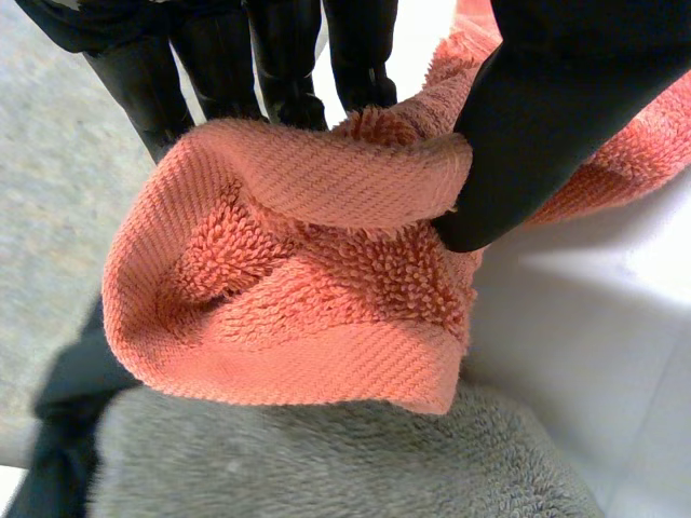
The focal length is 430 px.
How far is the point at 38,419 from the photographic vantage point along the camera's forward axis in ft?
0.598

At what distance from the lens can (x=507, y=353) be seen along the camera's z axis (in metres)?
0.166

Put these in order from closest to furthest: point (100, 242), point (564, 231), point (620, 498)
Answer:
point (620, 498) < point (564, 231) < point (100, 242)

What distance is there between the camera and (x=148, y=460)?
15.0 cm

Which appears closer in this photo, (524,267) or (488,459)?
(488,459)

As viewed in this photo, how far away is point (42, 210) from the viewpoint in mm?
486

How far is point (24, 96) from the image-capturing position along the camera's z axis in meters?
0.461

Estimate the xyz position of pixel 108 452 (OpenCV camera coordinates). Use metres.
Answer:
(-0.092, 0.073, 0.162)

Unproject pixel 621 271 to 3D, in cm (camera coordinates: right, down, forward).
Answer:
(10.2, 0.3, 15.7)

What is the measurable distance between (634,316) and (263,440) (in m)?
0.135

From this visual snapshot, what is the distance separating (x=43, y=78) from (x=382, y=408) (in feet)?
1.781

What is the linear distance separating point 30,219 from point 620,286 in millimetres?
570

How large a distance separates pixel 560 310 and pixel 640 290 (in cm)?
2.7

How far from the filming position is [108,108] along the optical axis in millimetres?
505

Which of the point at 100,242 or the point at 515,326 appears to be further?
the point at 100,242

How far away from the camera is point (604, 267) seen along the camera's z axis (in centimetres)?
16.1

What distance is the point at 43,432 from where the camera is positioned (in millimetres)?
179

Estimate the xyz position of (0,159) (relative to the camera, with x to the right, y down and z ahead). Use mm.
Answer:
(-378, -113, 459)

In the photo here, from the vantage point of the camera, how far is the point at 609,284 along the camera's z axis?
6.18 inches

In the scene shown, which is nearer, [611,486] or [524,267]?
[611,486]

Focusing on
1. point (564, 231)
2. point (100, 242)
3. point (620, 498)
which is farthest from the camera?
point (100, 242)

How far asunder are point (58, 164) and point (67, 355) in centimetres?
39.9

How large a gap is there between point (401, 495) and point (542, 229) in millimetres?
123
